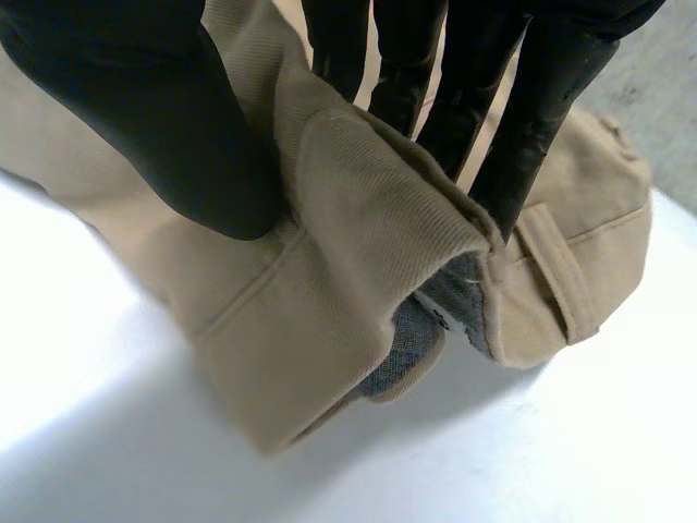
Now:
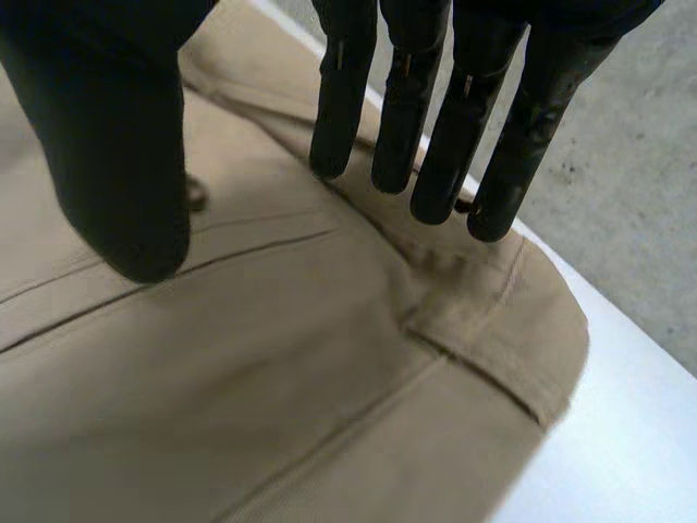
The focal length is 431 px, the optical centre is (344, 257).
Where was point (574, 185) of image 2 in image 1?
[635, 104]
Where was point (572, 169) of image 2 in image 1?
[632, 91]
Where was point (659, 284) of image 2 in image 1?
out of view
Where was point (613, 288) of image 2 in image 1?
[670, 185]
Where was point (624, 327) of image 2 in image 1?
[681, 214]
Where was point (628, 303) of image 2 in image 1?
[684, 196]
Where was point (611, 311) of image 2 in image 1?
[669, 203]
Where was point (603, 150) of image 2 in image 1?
[660, 72]
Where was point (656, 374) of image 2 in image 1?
out of view
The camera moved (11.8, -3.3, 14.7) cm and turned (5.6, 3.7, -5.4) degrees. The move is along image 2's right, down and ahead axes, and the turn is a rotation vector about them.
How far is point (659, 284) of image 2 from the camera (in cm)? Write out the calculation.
Same point in image 1: out of view, so can't triangulate
Depth by eye ≈ 44.1 cm
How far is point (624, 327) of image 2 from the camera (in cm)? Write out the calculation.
Same point in image 1: (681, 214)
Lens distortion: small
Corrected for the turn = (681, 214) rotated by (-5.6, -3.7, 5.4) degrees = (638, 286)
Shift in y = 286 - 327 = -41 px
Pixels from centre = 286 - 257 = 29 px
Depth = (focal length · move down - pixels from centre · move ahead) / shift = (431 · (-3.3) - 29 · 14.7) / (-41) = (-1422.3 - 426.3) / (-41) = -1848.6 / (-41) = 45.1 cm
